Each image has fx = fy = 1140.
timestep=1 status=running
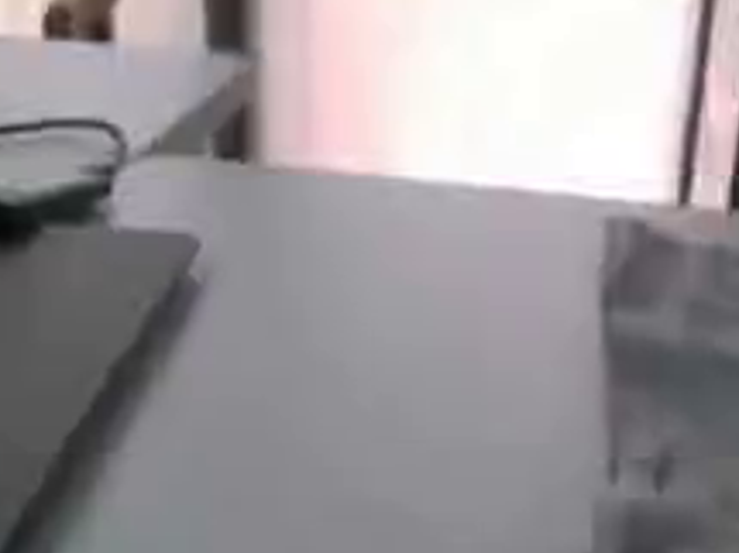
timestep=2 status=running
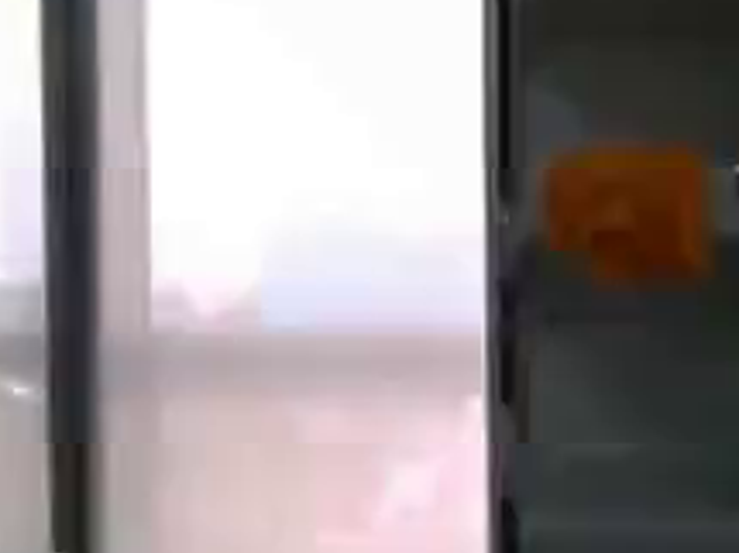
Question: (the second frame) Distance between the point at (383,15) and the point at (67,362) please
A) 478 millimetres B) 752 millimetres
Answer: B) 752 millimetres

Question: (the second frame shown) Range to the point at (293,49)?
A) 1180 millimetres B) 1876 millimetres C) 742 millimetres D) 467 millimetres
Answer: B) 1876 millimetres

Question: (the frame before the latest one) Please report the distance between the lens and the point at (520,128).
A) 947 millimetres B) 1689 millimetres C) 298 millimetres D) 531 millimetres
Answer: B) 1689 millimetres

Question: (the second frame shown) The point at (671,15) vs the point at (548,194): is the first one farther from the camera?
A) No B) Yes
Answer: B) Yes

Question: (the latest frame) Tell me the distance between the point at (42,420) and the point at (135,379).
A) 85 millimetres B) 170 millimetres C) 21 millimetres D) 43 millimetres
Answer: B) 170 millimetres

